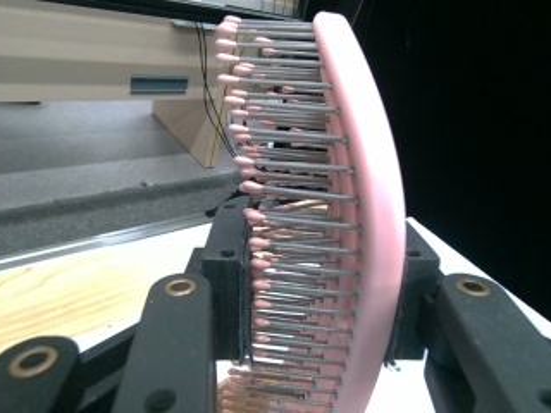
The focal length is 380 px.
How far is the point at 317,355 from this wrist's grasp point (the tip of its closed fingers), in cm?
3.8

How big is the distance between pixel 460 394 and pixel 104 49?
130.8 centimetres

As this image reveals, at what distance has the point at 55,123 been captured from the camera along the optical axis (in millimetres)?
1611

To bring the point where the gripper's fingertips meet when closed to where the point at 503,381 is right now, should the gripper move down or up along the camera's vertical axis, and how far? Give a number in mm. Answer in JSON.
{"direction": "down", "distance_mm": 16}

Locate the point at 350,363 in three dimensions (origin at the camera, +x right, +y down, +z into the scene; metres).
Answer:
(0.016, 0.034, 0.081)

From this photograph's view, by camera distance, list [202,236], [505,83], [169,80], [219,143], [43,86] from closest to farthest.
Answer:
[202,236] → [505,83] → [43,86] → [169,80] → [219,143]

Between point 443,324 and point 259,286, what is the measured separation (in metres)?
0.040

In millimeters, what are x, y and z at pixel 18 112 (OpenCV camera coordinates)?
(-1128, -411, 1590)

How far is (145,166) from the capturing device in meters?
1.543

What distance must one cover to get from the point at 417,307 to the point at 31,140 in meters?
1.734

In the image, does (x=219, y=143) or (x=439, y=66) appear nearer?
(x=439, y=66)

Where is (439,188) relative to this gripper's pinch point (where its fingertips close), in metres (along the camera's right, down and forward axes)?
(0.502, -0.063, 1.057)

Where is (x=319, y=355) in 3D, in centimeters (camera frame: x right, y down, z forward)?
(1.0, 3.5, 8.8)

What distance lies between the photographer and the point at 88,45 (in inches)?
43.26

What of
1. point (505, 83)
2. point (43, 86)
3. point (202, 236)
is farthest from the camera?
point (43, 86)

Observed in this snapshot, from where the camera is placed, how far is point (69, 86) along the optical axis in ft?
3.714

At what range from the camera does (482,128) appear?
1.048m

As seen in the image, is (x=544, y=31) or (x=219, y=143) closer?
(x=544, y=31)

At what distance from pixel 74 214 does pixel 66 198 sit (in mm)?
86

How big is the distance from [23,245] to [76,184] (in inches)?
12.89

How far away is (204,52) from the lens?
4.369ft

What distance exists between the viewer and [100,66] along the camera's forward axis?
1.153m

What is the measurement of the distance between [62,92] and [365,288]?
1306 millimetres

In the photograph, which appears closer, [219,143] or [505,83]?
[505,83]

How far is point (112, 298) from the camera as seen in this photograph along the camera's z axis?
29.9 cm

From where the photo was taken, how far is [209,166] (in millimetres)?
1669

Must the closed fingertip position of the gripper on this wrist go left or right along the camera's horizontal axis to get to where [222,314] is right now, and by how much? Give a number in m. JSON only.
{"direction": "left", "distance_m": 0.017}
